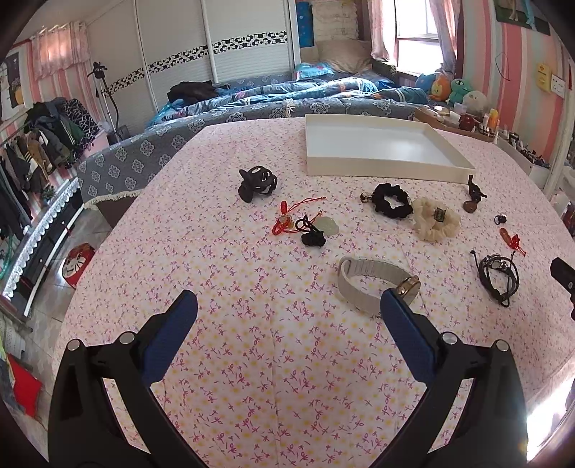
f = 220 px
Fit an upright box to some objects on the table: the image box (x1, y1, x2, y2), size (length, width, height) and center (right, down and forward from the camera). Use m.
1. black hair claw clip: [295, 215, 326, 247]; [0.051, 0.021, 0.019]; [0.023, -0.006, 0.252] m

